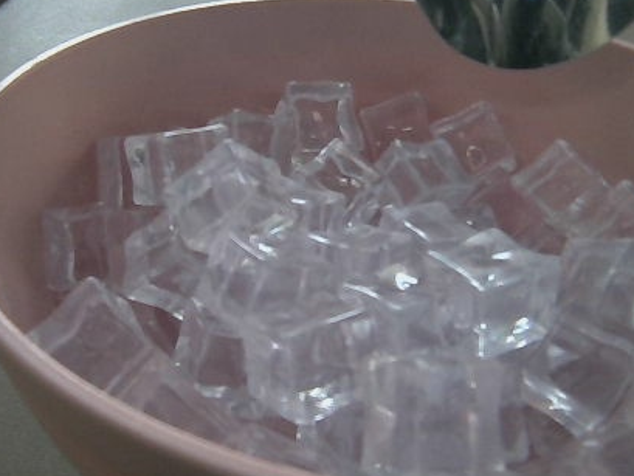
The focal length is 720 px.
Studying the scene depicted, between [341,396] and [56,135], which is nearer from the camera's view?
[341,396]

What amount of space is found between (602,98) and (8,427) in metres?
0.21

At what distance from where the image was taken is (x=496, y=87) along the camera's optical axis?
9.56 inches

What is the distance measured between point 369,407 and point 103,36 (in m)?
0.13

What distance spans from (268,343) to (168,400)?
0.089ft

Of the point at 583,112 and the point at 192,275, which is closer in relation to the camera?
the point at 192,275

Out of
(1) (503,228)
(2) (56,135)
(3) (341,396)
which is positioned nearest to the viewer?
(3) (341,396)

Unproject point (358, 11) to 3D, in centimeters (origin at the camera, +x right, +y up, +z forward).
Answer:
(1.4, 7.5, 24.0)

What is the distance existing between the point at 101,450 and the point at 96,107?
12.2 centimetres

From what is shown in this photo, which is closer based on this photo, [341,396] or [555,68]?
[341,396]

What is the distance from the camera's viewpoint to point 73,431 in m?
0.11

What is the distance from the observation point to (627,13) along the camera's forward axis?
187 millimetres

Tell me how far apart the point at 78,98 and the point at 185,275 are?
0.06 metres

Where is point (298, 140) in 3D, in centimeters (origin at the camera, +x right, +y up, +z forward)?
(-0.6, 3.3, 24.2)

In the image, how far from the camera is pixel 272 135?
23.9 centimetres

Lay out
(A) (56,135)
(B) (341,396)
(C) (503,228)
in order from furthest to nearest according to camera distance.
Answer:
(C) (503,228), (A) (56,135), (B) (341,396)

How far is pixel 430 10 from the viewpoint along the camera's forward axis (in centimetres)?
18.8

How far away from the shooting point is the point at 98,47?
20.4cm

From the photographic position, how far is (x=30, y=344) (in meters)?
0.11

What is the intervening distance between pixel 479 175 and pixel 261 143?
72 millimetres

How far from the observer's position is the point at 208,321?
180mm

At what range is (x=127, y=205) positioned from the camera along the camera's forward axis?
206 mm

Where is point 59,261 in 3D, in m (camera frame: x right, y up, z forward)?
(-0.069, -0.006, 0.189)
